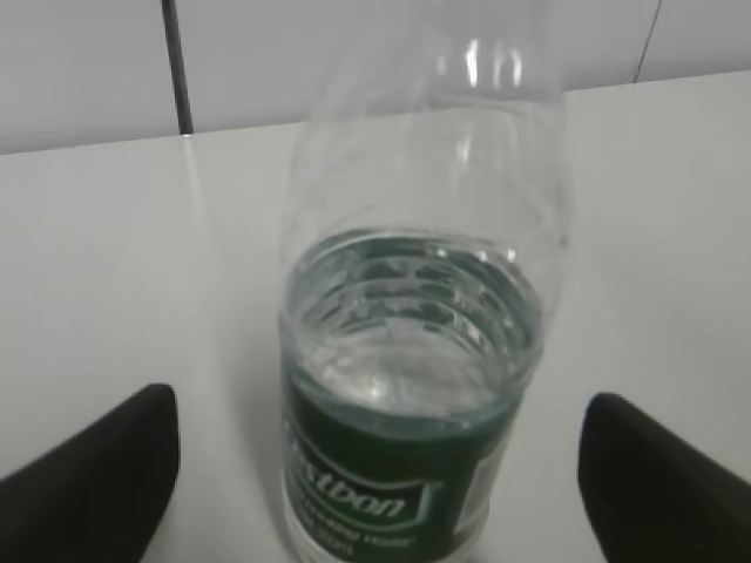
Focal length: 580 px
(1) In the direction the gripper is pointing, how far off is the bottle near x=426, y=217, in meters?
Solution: 0.193
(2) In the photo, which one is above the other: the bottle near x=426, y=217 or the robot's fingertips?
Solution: The bottle near x=426, y=217.
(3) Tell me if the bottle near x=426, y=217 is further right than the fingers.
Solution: Yes.
